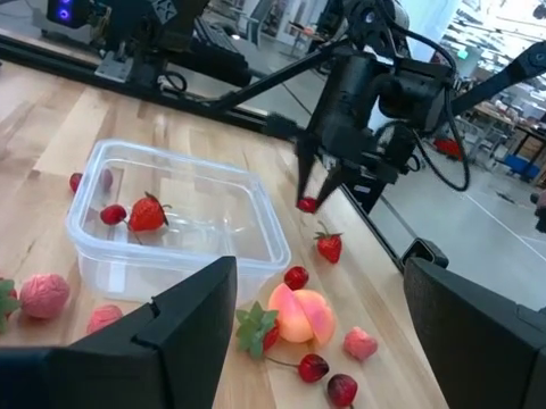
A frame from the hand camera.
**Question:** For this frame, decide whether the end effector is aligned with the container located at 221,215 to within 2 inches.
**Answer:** No.

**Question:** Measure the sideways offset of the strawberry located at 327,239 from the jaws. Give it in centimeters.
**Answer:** I'd say 3.6 centimeters right.

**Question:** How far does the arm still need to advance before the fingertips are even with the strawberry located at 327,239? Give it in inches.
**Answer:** About 12.6 inches along the axis.

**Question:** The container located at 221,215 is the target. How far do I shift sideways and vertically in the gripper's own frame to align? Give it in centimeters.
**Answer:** The gripper should go 9.2 centimeters left and 10.4 centimeters down.

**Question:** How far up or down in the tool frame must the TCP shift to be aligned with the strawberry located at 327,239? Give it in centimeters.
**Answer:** Move 13.7 centimeters down.

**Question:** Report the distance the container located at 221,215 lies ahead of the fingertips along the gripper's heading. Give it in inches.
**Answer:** Still 12.4 inches.

